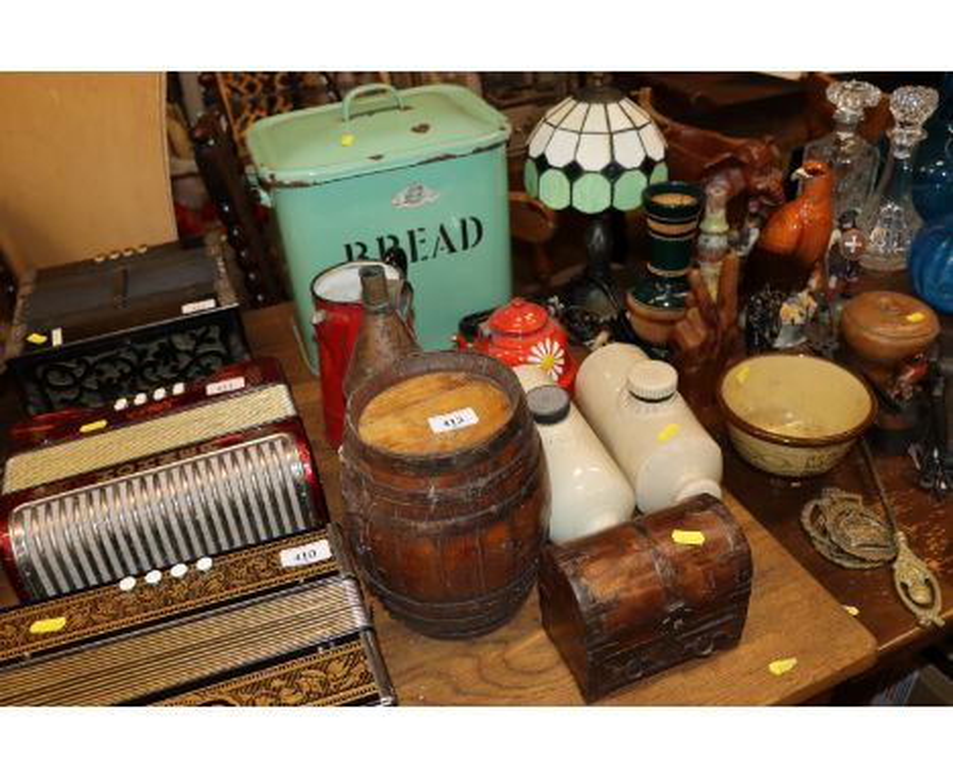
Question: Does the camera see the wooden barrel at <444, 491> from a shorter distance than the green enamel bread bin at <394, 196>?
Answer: yep

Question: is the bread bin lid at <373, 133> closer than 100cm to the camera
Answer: nope

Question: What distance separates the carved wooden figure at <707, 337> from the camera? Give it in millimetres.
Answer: 1644mm

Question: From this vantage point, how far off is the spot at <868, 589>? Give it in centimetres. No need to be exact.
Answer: 152cm

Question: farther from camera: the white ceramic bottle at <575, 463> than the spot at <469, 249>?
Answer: nope

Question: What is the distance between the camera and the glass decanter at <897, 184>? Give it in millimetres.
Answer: 2015mm

